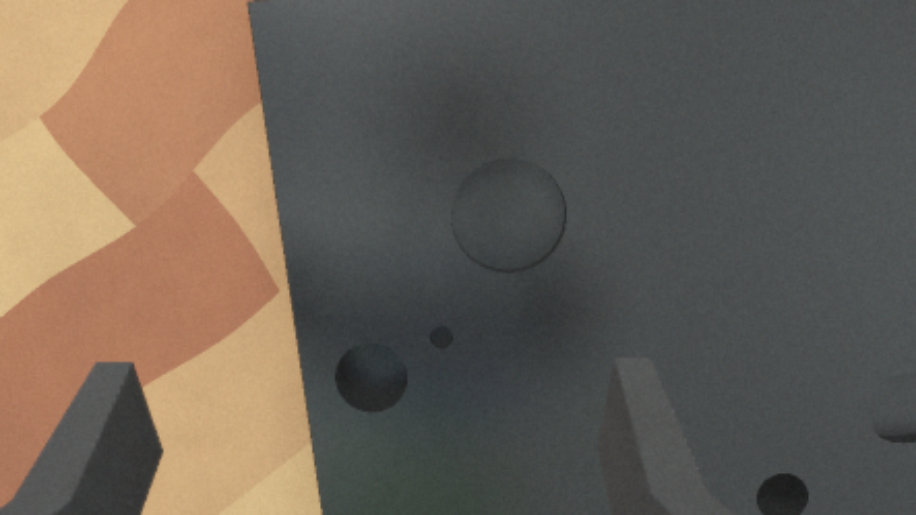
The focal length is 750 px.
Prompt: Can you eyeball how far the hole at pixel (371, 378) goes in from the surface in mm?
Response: Approximately 12 mm

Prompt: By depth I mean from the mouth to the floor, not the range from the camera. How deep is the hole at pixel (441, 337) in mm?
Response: Approximately 4 mm

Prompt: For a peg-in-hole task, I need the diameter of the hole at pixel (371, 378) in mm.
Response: Approximately 18 mm

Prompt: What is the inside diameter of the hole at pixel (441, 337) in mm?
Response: Approximately 6 mm

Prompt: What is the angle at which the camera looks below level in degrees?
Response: Approximately 80°

